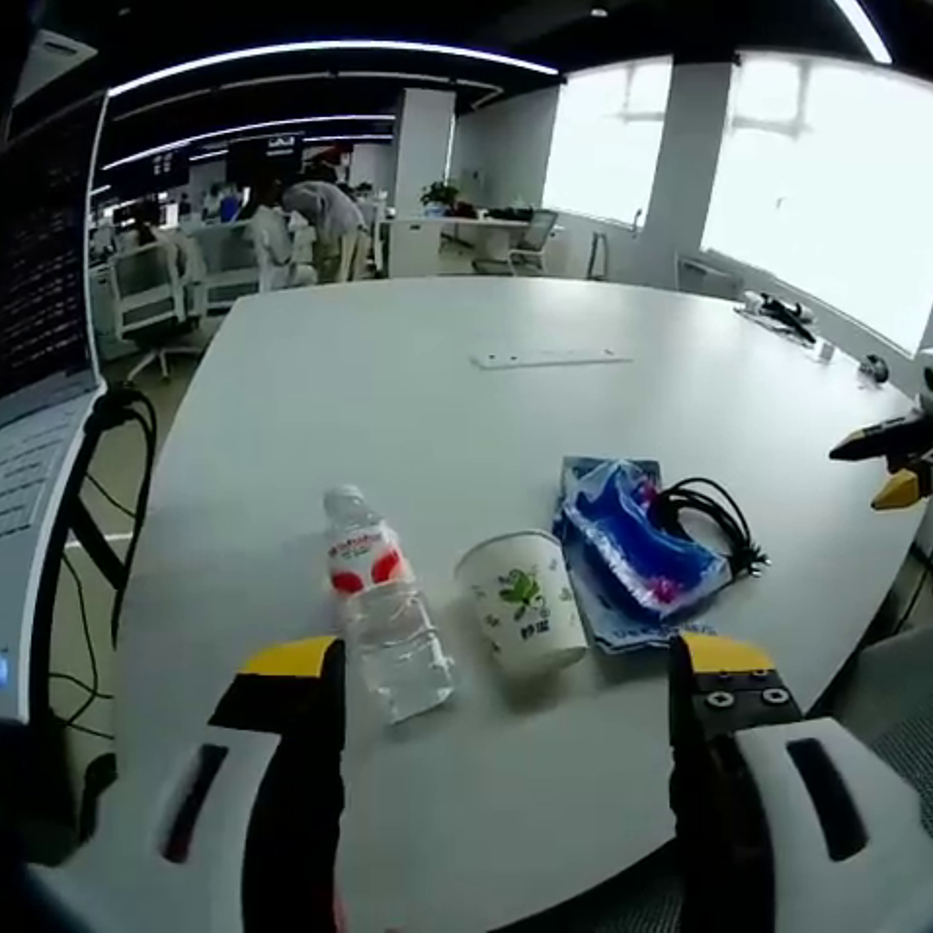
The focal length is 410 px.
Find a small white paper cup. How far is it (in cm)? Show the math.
Location: (516, 580)
Endpoints: (474, 616), (570, 590)
Span in pixels = sqrt((570 - 474)**2 + (616 - 590)**2) = 99 px
Real span ~ 5.9 cm
Depth = focal length * real span / span in pixels = 410 * 5.9 / 99 = 24.4 cm
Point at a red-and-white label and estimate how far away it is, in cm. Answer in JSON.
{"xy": [367, 557], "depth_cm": 23.1}
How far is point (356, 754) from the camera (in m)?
0.183
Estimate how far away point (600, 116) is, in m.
2.978
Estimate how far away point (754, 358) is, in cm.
89.1
